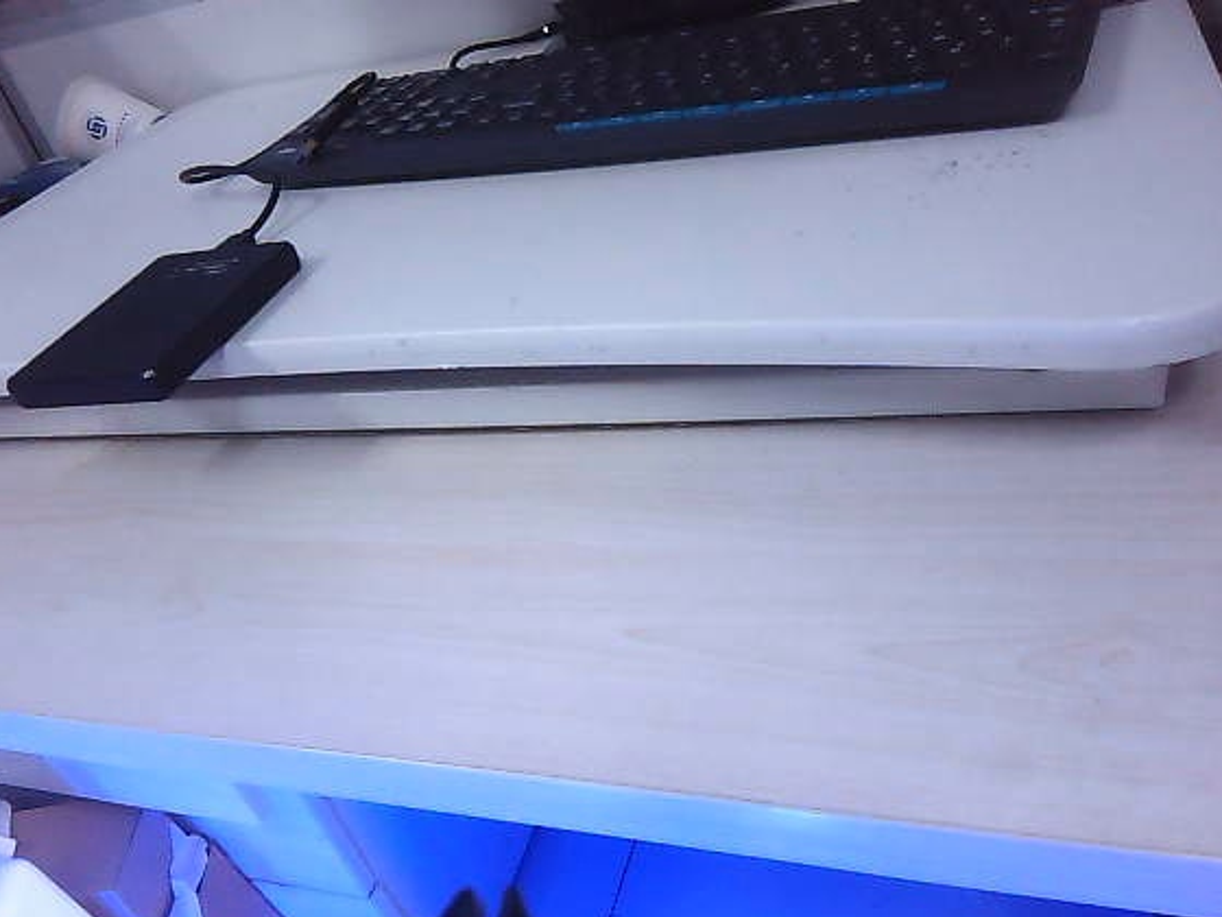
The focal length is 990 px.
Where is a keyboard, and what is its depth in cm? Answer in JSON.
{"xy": [869, 66], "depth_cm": 43.9}
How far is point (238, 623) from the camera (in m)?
0.373
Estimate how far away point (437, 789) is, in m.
0.302
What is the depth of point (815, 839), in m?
0.258
